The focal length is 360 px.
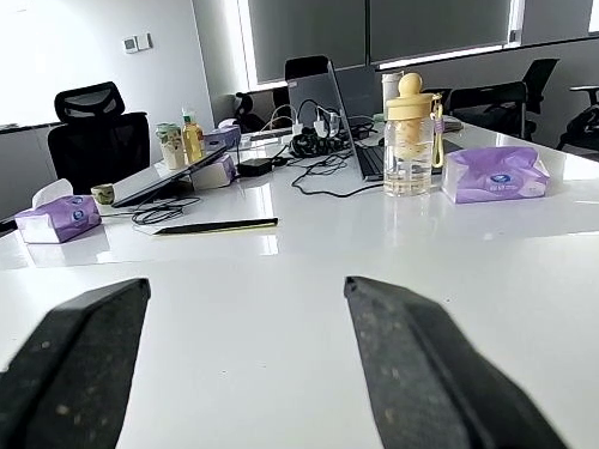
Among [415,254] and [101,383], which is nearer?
[101,383]

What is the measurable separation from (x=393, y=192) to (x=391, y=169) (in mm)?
39

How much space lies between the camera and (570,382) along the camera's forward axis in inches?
9.68

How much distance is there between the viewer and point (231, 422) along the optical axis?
22.7 cm

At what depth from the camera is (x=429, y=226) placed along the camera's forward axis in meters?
0.524

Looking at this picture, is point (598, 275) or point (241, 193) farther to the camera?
point (241, 193)

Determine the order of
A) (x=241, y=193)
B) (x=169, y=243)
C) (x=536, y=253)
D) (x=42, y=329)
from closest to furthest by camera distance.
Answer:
(x=42, y=329) < (x=536, y=253) < (x=169, y=243) < (x=241, y=193)

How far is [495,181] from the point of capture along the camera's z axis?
58.6cm

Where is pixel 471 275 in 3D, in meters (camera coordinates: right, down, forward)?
(0.171, 0.053, 0.385)

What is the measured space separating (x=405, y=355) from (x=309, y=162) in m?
1.005

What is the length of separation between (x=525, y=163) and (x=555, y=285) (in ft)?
0.946

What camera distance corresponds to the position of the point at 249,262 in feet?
1.536

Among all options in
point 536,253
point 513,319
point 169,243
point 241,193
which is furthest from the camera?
point 241,193

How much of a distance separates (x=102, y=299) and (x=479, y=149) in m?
0.642

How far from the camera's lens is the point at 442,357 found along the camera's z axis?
0.062m

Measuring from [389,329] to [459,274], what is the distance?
1.139ft

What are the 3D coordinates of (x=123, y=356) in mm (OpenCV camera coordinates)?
(-41, 31, 78)

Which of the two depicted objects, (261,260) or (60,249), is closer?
(261,260)

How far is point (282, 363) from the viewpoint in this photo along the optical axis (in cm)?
27.9

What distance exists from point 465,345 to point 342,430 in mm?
186

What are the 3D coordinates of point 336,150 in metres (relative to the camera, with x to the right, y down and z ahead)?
(0.105, -0.219, 1.142)

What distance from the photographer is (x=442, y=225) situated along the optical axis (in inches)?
20.62

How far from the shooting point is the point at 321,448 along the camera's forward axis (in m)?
0.207
